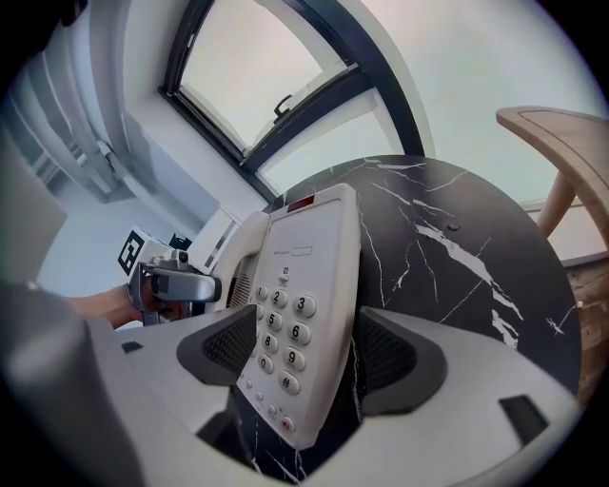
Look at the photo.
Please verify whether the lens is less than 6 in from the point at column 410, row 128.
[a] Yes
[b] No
b
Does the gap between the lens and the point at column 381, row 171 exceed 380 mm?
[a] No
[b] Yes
a
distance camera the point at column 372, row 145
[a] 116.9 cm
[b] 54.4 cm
b
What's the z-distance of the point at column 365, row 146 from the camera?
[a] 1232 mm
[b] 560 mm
b
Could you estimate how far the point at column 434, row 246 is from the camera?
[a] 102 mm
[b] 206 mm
a
